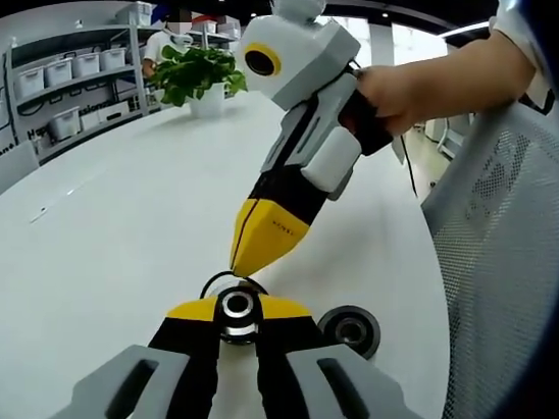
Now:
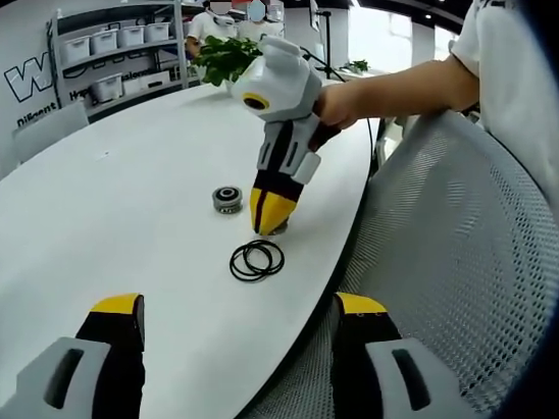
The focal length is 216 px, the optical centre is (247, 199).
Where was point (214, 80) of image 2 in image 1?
[176, 99]
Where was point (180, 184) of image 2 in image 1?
[137, 265]
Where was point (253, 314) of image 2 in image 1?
out of view
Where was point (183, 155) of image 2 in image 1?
[139, 205]
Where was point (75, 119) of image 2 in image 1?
[28, 161]
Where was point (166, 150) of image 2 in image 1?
[116, 197]
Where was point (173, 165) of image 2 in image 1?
[125, 225]
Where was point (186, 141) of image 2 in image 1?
[143, 180]
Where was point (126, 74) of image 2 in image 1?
[84, 108]
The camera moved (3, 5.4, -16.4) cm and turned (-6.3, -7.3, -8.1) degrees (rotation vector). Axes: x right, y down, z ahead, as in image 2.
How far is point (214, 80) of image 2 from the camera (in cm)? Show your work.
Same point in image 1: (176, 99)
Lens distortion: too large to triangulate
Depth by eye ~ 83.5 cm
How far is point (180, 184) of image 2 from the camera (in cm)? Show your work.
Same point in image 1: (137, 265)
Lens distortion: too large to triangulate
Depth by eye ~ 35.5 cm
